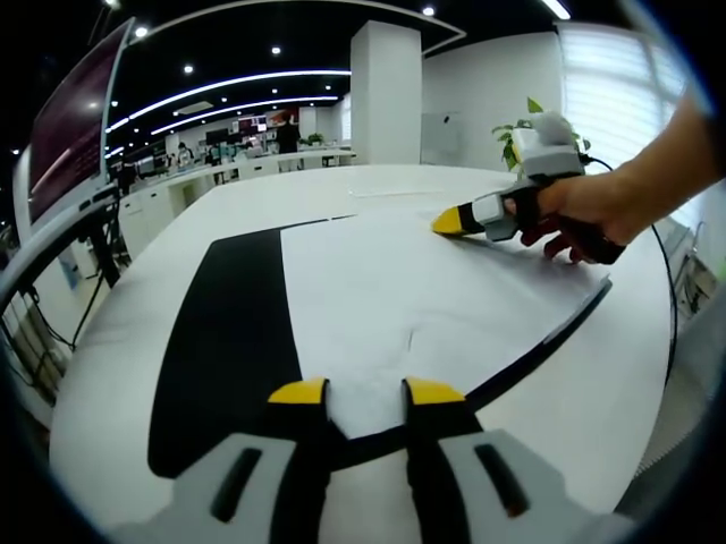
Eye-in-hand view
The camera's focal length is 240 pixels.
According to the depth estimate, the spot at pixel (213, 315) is 16.8 centimetres from the camera.
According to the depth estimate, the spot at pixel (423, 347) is 14.0 centimetres from the camera.
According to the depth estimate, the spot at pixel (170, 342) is 13.7 centimetres from the camera.
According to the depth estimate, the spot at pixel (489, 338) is 13.9 centimetres from the camera.
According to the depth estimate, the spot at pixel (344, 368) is 12.9 centimetres from the camera.
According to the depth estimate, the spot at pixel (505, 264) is 21.7 centimetres from the camera.
